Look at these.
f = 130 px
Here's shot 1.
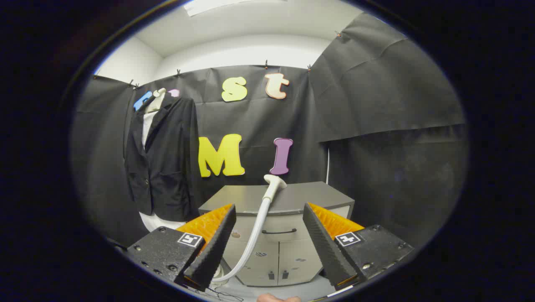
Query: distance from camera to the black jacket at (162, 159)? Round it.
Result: Around 42 cm
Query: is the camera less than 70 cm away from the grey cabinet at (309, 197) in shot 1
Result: Yes
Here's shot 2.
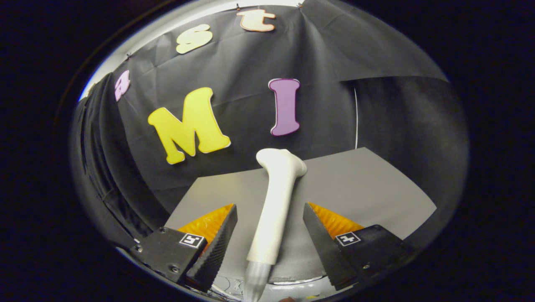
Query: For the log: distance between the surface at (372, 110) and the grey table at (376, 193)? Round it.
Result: Around 41 cm
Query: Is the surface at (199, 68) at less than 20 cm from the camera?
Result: No
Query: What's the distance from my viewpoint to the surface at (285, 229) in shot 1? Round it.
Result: Around 39 cm
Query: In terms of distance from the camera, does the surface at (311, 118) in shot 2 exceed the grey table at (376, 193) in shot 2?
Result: Yes
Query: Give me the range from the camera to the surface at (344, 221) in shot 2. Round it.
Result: Around 9 cm
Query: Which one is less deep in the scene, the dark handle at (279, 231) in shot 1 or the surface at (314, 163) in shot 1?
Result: The dark handle at (279, 231) in shot 1
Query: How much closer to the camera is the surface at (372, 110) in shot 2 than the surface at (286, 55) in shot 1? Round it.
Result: 49 cm
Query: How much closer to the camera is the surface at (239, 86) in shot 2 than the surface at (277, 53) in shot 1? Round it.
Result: 40 cm
